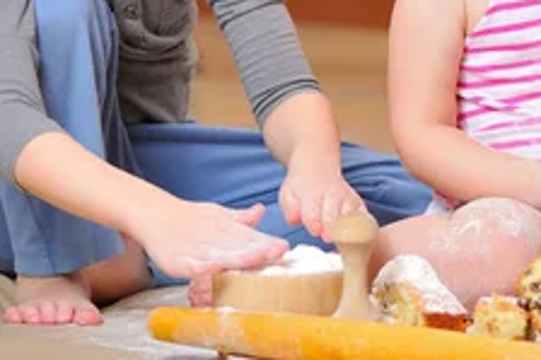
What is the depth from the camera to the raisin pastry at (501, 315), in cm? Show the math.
Edge pixels: (467, 326), (529, 326)
Physical span across the line of sight ≈ 4.8 cm
Span in the image = 529 - 467 = 62 px
Focal length ≈ 4080 px
Distance = focal length × physical span / span in the image = 4080 × 4.8 / 62 = 315.9 cm
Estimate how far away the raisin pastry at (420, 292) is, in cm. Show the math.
Edge pixels: (374, 307), (465, 308)
Physical span across the line of sight ≈ 7.3 cm
Span in the image = √((465 - 374)² + (308 - 307)²) = 91 px
Distance = focal length × physical span / span in the image = 4080 × 7.3 / 91 = 327.3 cm
